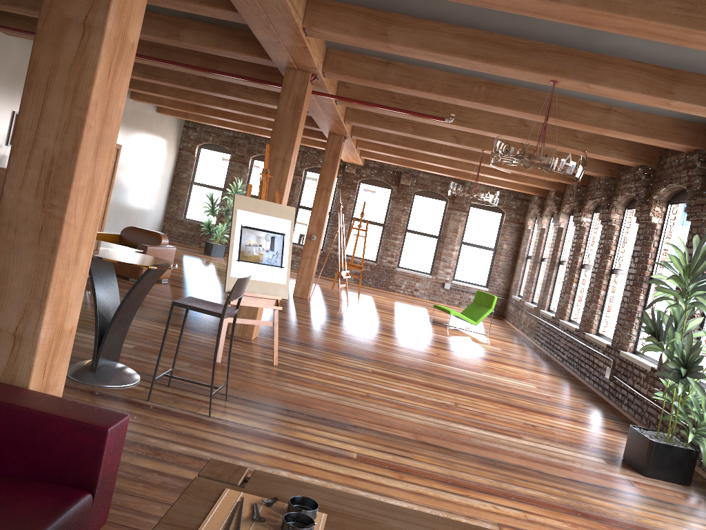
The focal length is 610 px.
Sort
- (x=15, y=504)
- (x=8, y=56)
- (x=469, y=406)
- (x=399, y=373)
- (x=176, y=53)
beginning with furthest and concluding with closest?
(x=8, y=56) > (x=176, y=53) > (x=399, y=373) > (x=469, y=406) > (x=15, y=504)

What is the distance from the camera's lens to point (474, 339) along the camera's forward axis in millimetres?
10986

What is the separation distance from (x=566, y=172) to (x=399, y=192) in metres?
11.0

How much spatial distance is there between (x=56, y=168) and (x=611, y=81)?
4.46 m

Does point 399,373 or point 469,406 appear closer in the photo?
point 469,406

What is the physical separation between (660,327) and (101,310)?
4536 millimetres

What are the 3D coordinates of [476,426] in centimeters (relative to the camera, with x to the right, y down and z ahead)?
(110, 169, 547)

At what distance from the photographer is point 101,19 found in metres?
2.46

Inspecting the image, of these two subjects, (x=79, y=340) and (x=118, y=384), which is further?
(x=79, y=340)

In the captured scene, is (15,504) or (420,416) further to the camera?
(420,416)

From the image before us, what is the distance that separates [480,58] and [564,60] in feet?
2.32

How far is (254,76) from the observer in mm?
8363

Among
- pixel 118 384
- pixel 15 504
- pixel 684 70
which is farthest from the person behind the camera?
pixel 684 70

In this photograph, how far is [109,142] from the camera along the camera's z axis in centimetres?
269

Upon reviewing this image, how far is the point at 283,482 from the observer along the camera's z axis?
2.21m

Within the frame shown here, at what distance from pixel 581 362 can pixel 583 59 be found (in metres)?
5.54

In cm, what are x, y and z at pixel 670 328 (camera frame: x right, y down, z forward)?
(284, 82, 547)

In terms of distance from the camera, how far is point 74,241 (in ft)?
8.45

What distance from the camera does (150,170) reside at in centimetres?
1489

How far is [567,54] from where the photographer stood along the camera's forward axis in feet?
17.1

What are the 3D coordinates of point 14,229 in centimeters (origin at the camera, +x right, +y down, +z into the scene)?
(-138, -3, 249)

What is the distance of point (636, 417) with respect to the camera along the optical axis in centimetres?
707

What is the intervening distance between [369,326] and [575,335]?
333cm
